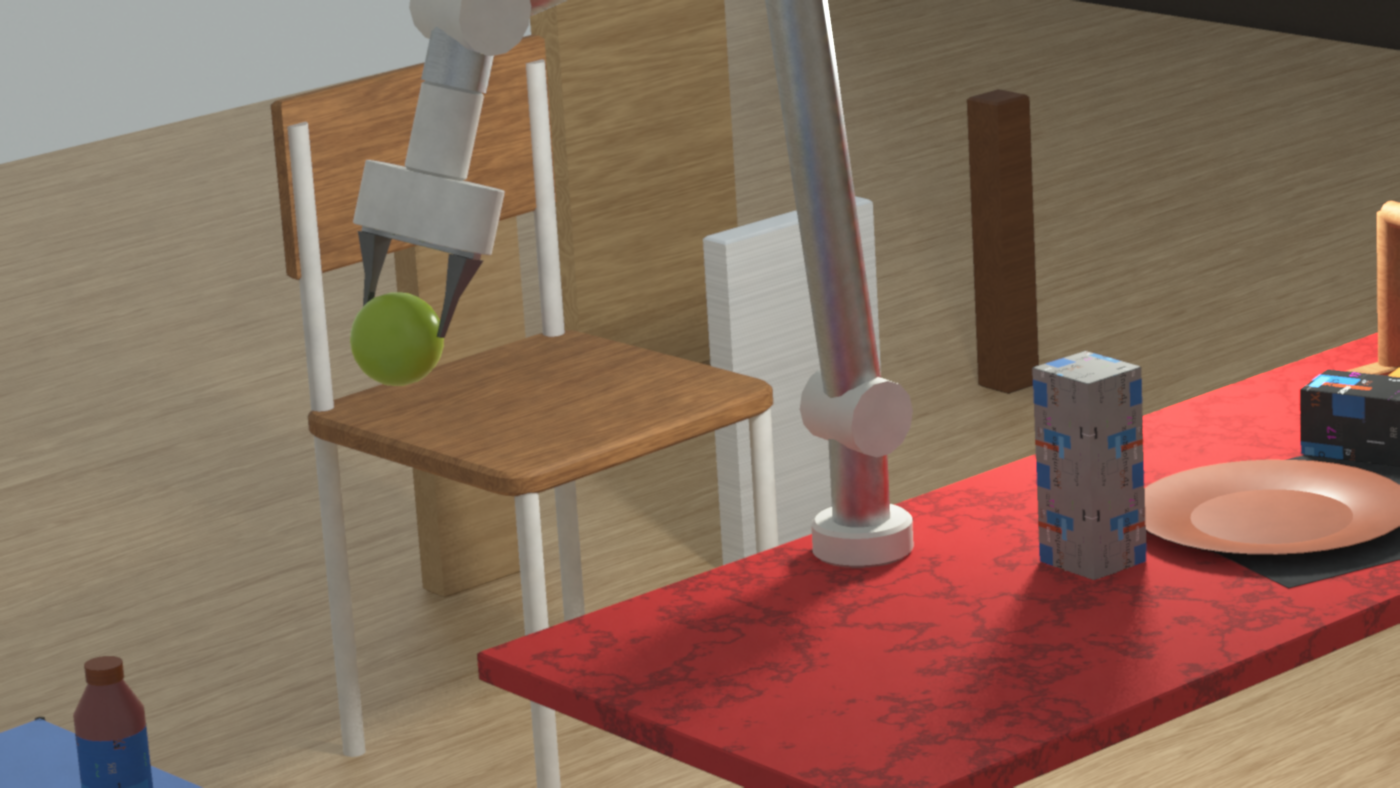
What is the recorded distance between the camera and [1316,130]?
7770mm

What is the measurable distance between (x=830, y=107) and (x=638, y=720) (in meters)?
0.604

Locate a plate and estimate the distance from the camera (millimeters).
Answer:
(1272, 506), 3908 millimeters

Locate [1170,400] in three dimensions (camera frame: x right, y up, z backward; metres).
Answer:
(0.731, -0.010, -6.243)

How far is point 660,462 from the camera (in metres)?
6.105

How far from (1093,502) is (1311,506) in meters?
0.282

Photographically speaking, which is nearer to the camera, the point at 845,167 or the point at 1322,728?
the point at 845,167

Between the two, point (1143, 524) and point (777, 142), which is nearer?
point (1143, 524)

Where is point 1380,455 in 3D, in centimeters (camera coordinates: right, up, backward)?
(68.0, -6.1, -401.5)

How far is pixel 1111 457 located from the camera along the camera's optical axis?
373.9 cm

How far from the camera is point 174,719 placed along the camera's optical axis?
17.165 ft

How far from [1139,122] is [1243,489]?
4017 mm

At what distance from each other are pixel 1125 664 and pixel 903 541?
0.348 meters

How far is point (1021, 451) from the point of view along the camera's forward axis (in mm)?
6053

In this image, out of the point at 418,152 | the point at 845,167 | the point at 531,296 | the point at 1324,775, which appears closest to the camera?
the point at 418,152

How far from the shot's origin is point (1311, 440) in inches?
159.47

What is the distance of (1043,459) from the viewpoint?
377.5 cm

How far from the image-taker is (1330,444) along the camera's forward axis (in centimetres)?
404.1
